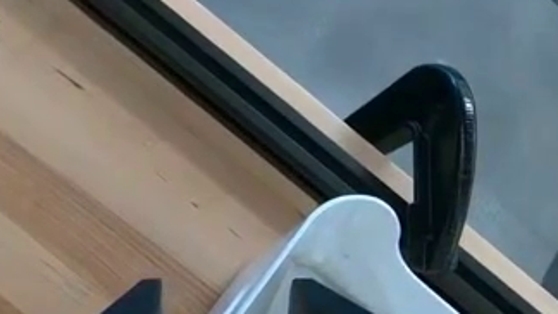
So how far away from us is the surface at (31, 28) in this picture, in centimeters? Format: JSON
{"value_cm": 25}

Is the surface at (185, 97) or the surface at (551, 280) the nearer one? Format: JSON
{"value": "surface at (185, 97)"}

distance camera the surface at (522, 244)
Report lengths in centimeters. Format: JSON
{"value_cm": 145}

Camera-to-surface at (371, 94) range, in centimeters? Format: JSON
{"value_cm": 141}

